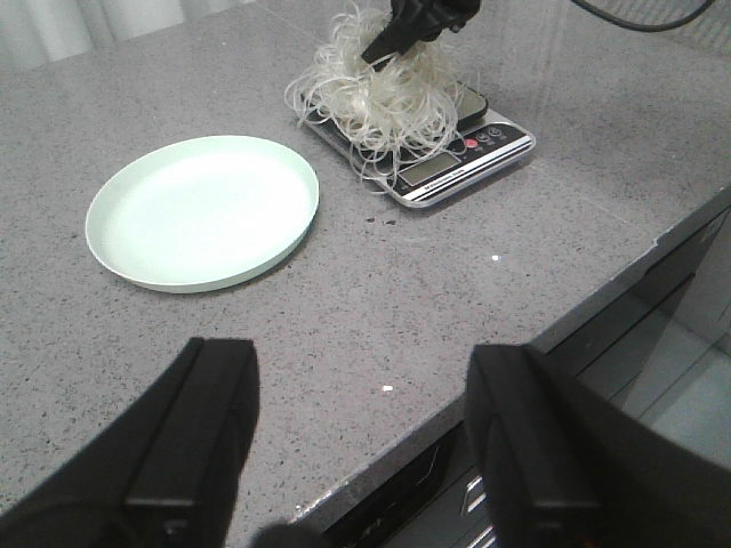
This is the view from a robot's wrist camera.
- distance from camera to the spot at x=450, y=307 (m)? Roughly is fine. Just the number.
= 0.39
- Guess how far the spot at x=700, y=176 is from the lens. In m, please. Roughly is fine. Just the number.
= 0.48
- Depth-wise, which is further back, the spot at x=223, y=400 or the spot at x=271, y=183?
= spot at x=271, y=183
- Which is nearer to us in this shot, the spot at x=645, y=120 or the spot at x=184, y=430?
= spot at x=184, y=430
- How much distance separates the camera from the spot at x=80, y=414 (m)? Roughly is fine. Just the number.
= 0.34
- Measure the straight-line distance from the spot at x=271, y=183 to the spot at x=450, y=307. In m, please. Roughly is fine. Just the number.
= 0.20
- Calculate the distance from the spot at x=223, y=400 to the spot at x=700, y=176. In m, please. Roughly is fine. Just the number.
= 0.51
